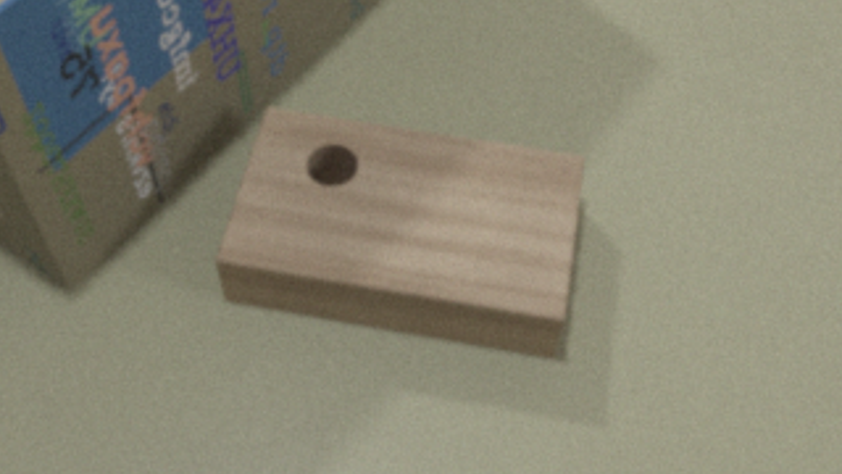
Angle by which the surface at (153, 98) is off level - 90°
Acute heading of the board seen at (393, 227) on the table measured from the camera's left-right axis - 10°
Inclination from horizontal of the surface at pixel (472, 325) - 90°
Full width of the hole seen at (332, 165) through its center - 1.3cm
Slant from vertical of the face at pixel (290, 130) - 90°
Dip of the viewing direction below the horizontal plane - 56°
